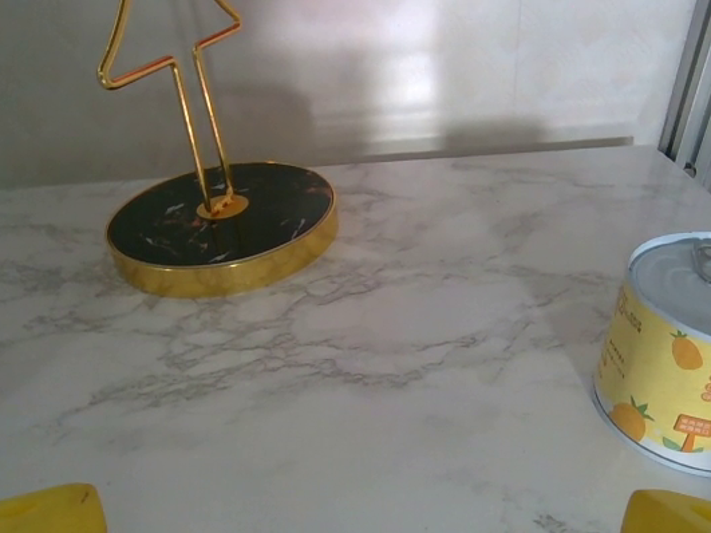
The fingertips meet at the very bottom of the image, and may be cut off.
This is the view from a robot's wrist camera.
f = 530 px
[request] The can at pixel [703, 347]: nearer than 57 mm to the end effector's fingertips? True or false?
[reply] False.
